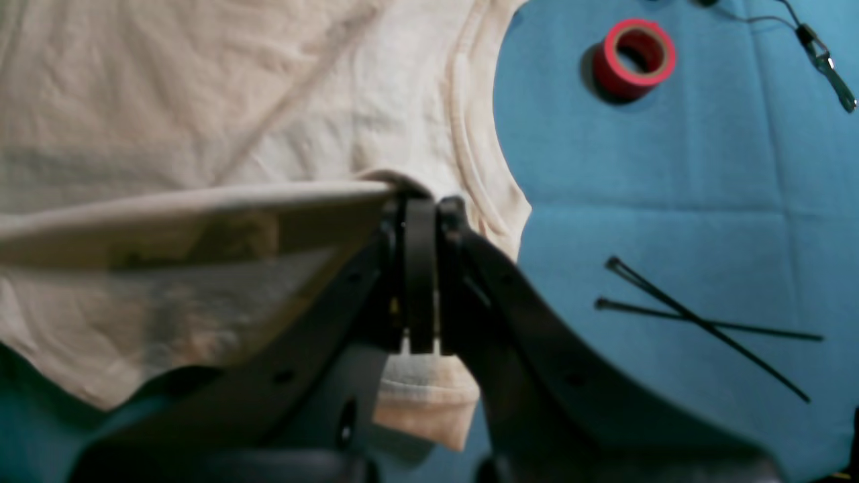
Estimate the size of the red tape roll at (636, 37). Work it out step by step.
Actual span ~ 5.2 cm
Edge pixels: (604, 89), (663, 30)
Apparent span = sqrt((663 - 604)**2 + (89 - 30)**2) = 83 px
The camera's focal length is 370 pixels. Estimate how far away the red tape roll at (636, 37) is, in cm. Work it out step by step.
Distance from the camera = focal length * actual span / apparent span = 370 * 5.2 / 83 = 23.2 cm
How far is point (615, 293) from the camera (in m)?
0.217
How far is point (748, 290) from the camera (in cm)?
22.9
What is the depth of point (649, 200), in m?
0.231
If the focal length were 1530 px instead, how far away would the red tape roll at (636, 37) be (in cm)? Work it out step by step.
Distance from the camera = focal length * actual span / apparent span = 1530 * 5.2 / 83 = 95.9 cm
